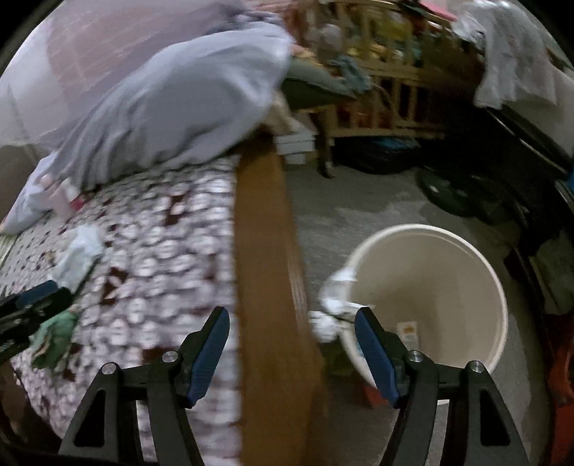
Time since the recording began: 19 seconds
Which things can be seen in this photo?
There is a bed with a patterned sheet and a greyish-lilac cover, a cream bucket, crumpled white and green items, a wooden rack or chair, and black gripper fingers.
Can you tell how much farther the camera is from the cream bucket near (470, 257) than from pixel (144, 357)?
119 millimetres
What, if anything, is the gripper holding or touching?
The gripper doesn't appear to be holding or touching anything.
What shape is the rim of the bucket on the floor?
Round
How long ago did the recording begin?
The recording began 19 seconds ago.
